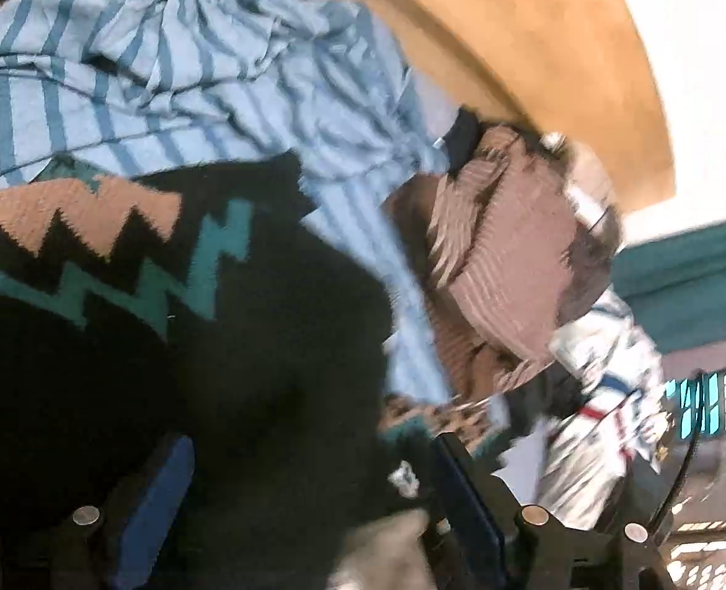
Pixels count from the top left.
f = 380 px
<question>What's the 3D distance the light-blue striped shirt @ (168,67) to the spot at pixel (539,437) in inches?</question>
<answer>32.6</answer>
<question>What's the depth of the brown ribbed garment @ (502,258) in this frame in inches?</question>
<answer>19.2</answer>
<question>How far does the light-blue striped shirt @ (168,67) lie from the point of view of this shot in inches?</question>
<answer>9.5</answer>
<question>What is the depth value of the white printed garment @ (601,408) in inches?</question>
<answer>26.7</answer>
